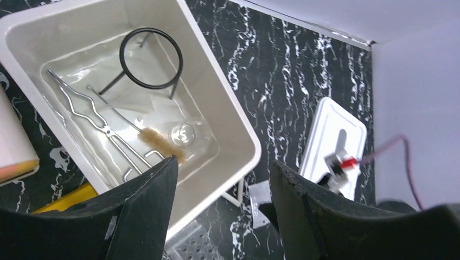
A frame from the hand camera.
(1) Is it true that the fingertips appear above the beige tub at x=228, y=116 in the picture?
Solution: no
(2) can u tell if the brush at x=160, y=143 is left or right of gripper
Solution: left
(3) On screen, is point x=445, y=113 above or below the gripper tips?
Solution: above
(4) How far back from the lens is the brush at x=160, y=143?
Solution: 42.5 centimeters
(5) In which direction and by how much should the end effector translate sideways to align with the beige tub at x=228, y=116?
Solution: 0.6 centimeters to the right
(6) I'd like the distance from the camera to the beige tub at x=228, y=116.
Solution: 36.9 centimeters
